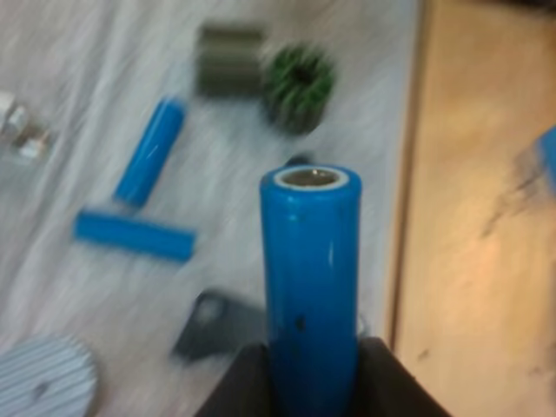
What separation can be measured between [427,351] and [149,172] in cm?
19.3

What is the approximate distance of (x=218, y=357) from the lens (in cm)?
29.0

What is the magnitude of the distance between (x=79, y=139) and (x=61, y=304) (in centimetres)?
9.8

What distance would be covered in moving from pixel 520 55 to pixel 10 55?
1.118 ft

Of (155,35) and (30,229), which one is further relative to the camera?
(155,35)

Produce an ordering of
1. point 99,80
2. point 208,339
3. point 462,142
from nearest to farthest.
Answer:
point 208,339 < point 99,80 < point 462,142

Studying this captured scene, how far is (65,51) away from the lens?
33.3cm

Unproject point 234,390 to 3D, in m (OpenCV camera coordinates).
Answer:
(-0.008, 0.025, 0.076)

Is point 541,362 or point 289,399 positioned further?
point 541,362

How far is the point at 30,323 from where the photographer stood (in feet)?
0.938

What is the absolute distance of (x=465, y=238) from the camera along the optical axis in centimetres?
33.6

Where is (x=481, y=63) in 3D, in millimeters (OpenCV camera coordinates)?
(135, -108, 373)

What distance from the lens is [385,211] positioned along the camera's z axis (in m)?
0.334

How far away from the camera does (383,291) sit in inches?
12.59

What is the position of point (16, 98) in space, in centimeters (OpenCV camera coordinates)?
(-16.4, -7.2, 32.1)

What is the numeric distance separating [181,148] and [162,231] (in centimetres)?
5.8

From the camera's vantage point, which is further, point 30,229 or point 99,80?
point 99,80

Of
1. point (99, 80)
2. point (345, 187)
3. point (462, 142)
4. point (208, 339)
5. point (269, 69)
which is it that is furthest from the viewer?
point (462, 142)

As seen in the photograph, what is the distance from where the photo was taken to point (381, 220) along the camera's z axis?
332mm

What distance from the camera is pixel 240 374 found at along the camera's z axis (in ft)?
0.265

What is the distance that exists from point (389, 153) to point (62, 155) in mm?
201

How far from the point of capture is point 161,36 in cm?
34.5

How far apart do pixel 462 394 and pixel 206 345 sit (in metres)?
0.150
